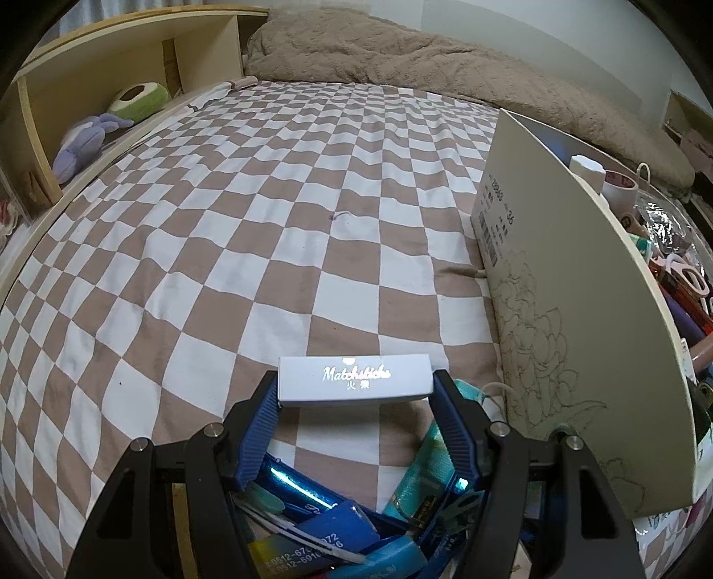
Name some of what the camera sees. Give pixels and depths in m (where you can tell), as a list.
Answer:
- teal packet (424, 472): 0.106 m
- white matchbox (312, 372): 0.102 m
- beige blanket (401, 58)
- wooden shelf (89, 76)
- cream cardboard container (557, 276): 0.104 m

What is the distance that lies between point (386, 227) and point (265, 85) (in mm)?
688

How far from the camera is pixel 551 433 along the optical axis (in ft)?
0.294

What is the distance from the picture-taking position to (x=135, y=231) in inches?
7.47

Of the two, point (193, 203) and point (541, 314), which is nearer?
point (541, 314)

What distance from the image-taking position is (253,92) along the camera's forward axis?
0.495m

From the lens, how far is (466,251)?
8.39 inches

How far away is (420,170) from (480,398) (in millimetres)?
264

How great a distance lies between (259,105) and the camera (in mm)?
421

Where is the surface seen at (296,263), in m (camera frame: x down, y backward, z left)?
(-0.029, -0.187, 0.040)

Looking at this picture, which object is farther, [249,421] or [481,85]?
[481,85]

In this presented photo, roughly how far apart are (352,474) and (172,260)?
0.188 metres

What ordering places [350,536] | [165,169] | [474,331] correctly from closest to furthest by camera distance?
[350,536] → [474,331] → [165,169]

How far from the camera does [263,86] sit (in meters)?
0.536

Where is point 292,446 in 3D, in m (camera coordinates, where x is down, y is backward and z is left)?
(0.067, -0.116, 0.029)

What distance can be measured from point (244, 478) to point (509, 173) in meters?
0.220

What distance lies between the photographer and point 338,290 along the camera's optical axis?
176mm

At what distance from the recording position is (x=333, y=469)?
0.112m
